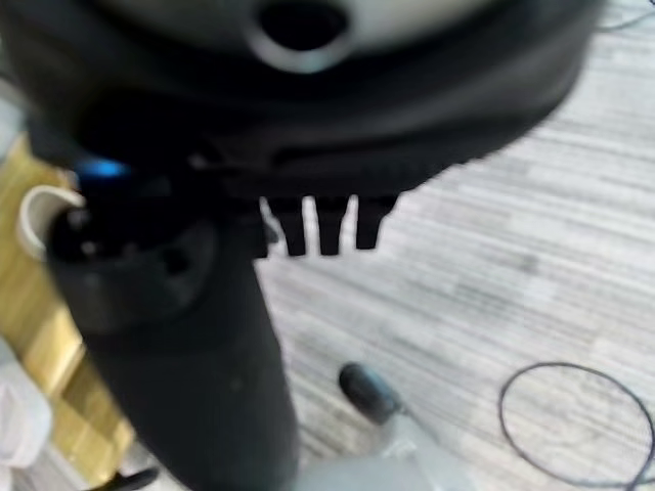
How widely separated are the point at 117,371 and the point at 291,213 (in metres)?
0.062

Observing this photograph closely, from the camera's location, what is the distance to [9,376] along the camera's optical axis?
0.358 metres

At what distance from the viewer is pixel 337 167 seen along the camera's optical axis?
5.5 centimetres

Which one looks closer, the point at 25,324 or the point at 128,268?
the point at 128,268

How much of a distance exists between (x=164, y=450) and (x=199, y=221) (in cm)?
4.9

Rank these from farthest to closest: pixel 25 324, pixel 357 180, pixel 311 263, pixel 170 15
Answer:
pixel 311 263
pixel 25 324
pixel 357 180
pixel 170 15

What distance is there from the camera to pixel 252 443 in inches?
2.66

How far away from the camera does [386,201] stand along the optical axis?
10.3cm

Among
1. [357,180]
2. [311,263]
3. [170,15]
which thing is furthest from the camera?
[311,263]

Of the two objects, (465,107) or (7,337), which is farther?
(7,337)

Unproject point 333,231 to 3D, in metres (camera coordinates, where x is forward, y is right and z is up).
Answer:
(0.119, 0.002, 0.009)

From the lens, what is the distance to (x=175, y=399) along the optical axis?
57 millimetres

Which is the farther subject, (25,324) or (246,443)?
(25,324)

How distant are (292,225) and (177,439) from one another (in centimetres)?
7.0

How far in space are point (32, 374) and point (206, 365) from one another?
0.473 m

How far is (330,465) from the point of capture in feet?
0.637

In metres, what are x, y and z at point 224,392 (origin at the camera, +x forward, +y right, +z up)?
(0.058, -0.019, -0.026)

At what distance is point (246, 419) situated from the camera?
0.063 metres

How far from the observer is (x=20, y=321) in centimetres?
39.7

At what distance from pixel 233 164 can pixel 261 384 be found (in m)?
0.043

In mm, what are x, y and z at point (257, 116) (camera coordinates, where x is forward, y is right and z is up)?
(45, -10, 20)

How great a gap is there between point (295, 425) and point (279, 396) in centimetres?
1.6

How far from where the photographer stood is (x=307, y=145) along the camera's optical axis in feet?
0.161
